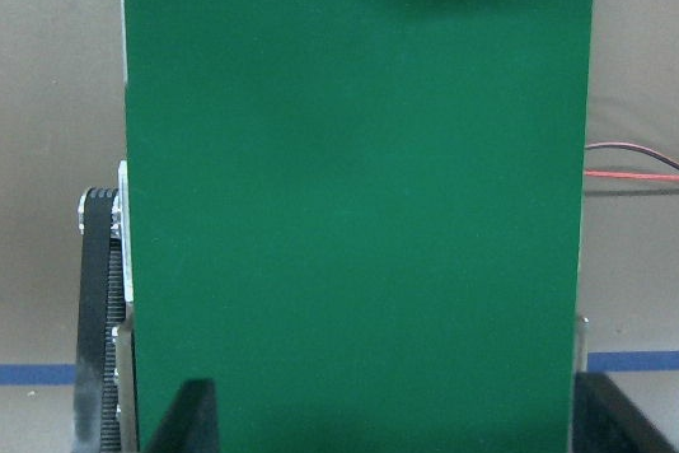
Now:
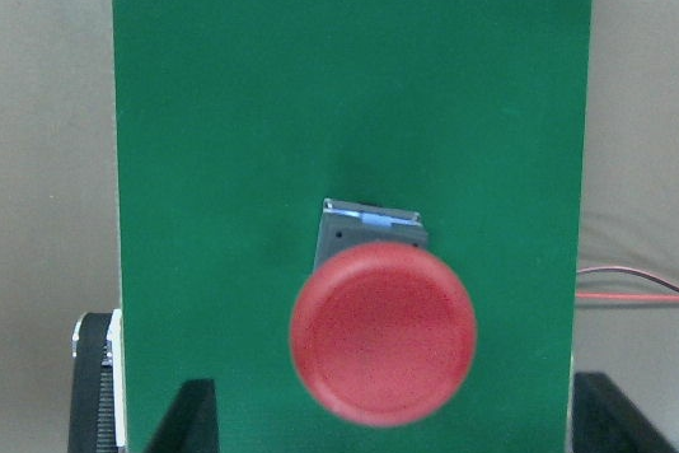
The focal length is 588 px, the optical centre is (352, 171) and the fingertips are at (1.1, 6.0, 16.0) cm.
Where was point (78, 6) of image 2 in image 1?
out of view
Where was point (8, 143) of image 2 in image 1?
[8, 27]
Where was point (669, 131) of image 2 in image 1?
[674, 14]
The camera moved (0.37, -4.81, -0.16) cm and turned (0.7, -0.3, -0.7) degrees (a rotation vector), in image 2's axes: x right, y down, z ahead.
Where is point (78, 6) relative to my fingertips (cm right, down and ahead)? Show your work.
In image 1: out of view, so can't triangulate
Depth by eye: about 24.6 cm
Right of the camera = (x - centre x) * depth / focal length = (78 - 352) * 24.6 / 588 = -11.5 cm
Down from the camera = (y - centre y) * depth / focal length = (6 - 171) * 24.6 / 588 = -6.9 cm
Offset = (right, down, depth) - fingertips = (-11.5, -6.9, 24.6) - (1.1, 6.0, 16.0) = (-12.6, -12.9, 8.6) cm
Between the fingers? no
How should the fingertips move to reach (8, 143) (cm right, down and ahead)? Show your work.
In image 1: (8, 27)
Lens distortion: small
With the camera's turn undone = (8, 27) rotated by (-0.7, 0.3, 0.7) degrees = (15, 31)
Parallax in y = 31 - 143 = -112 px
Pixels from centre = 31 - 171 = -140 px
Depth = (focal length * move down - pixels from centre * move ahead) / parallax = (588 * (-4.81) - (-140) * (-0.16)) / (-112) = (-2828.28 - 22.4) / (-112) = -2850.68 / (-112) = 25.5 cm
Right of the camera = (x - centre x) * depth / focal length = (8 - 352) * 25.5 / 588 = -14.9 cm
Down from the camera = (y - centre y) * depth / focal length = (143 - 171) * 25.5 / 588 = -1.2 cm
Offset = (right, down, depth) - fingertips = (-14.9, -1.2, 25.5) - (1.1, 6.0, 16.0) = (-16.0, -7.2, 9.5) cm
Between the fingers? no
